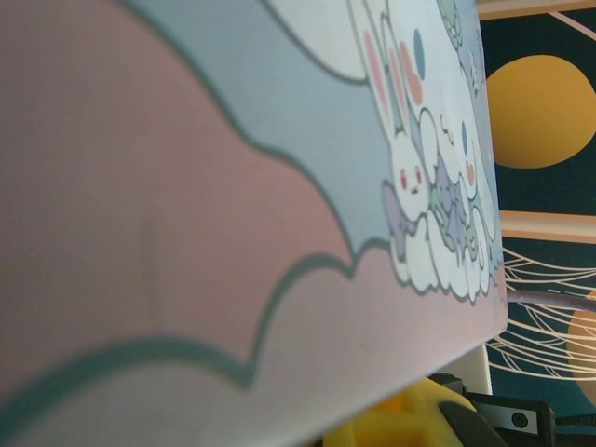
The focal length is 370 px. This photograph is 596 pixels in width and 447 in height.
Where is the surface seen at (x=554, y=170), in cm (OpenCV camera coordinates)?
(40.1, -8.5, 56.6)

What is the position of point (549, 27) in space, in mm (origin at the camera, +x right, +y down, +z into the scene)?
(392, -306, 564)

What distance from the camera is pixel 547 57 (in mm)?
566

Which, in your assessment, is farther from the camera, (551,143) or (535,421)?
(551,143)

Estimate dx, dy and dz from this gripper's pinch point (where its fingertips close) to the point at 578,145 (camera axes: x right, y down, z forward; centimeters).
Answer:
(42.8, -15.6, 46.0)

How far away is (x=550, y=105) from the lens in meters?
0.566

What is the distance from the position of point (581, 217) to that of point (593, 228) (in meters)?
0.023

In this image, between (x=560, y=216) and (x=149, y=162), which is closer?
(x=149, y=162)

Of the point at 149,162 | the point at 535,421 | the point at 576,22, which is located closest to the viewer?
the point at 149,162

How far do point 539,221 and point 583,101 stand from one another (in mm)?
190

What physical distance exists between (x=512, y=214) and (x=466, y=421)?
62.2 cm

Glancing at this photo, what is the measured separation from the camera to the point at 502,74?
58.9cm

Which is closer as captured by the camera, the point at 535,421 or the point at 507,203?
the point at 535,421

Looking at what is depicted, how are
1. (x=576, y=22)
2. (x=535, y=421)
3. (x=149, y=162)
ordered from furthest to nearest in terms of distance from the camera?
(x=576, y=22), (x=535, y=421), (x=149, y=162)

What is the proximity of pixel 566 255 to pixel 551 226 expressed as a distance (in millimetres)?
49

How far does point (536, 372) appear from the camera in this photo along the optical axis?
1.899ft

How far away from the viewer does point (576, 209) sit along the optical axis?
556mm

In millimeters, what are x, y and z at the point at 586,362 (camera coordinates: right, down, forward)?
(441, 209, 555)

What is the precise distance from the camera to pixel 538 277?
1.890 ft

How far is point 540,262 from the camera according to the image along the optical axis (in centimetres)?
57.5

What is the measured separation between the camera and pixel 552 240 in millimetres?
569

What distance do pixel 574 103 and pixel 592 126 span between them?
0.043 metres

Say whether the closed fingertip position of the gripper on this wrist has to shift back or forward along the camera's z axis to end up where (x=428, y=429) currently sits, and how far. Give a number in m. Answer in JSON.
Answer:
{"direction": "back", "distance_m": 0.038}

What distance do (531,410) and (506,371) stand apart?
1.723 feet

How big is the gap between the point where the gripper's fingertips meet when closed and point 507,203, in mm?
604

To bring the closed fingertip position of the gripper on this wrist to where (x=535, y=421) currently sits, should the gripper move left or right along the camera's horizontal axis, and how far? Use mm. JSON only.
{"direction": "right", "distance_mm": 99}

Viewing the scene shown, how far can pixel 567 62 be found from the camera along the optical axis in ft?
1.827
